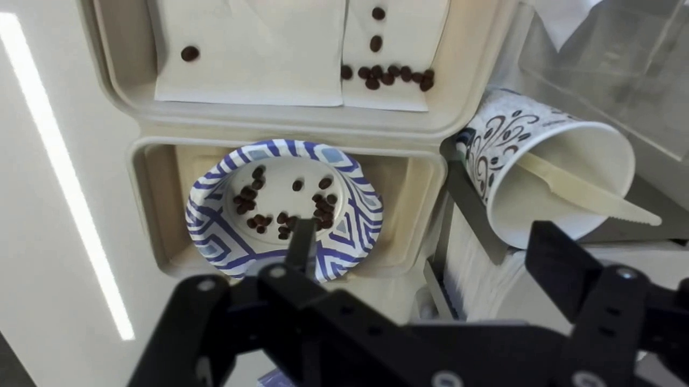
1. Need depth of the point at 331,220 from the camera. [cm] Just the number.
35.4
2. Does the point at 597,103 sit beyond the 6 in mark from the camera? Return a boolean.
True
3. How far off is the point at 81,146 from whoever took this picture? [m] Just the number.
0.302
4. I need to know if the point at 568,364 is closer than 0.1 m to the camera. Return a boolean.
True
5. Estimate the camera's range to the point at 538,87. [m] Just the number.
0.317
